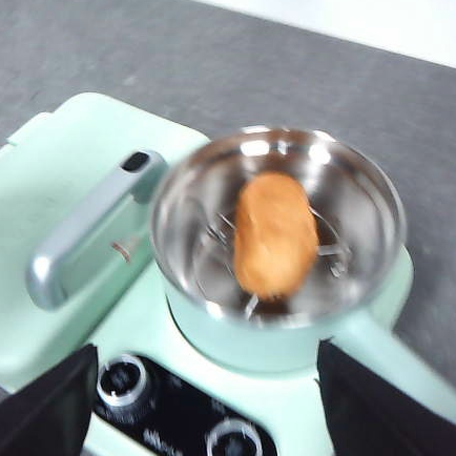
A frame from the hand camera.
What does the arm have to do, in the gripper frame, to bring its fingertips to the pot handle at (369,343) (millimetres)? Right: 91 millimetres, down: 76 millimetres, forward: 124 millimetres
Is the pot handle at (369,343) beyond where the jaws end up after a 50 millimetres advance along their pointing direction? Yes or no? Yes
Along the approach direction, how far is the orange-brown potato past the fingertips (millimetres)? 174 millimetres
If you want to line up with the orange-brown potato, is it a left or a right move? Right
